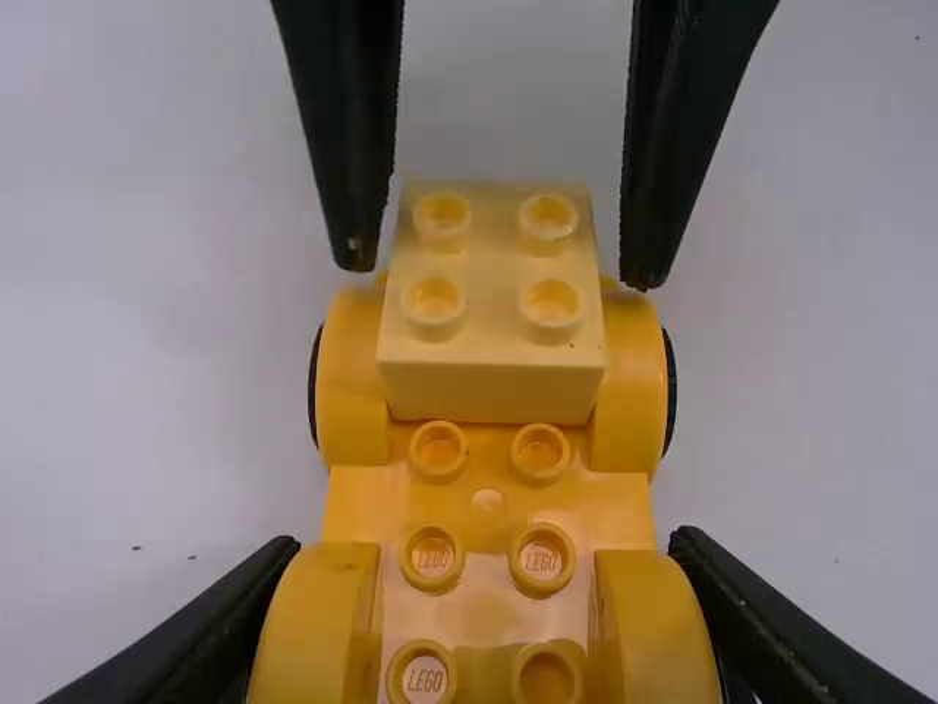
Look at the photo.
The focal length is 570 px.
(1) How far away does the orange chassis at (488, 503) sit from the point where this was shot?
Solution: Approximately 8.9 cm.
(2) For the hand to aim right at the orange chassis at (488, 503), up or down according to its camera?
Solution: Nudge it up.
